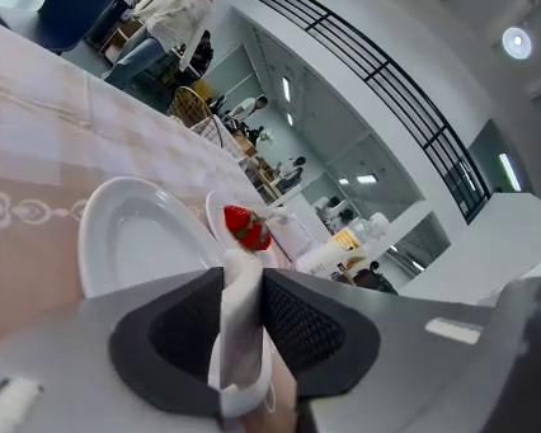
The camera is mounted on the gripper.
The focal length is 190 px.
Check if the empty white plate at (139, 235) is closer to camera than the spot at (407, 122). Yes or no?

Yes

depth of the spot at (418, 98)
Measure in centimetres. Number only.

249.8

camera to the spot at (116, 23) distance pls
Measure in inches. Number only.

45.4

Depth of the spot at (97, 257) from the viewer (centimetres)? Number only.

7.0

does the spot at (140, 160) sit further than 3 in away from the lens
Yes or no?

Yes

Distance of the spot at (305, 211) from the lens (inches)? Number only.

33.6

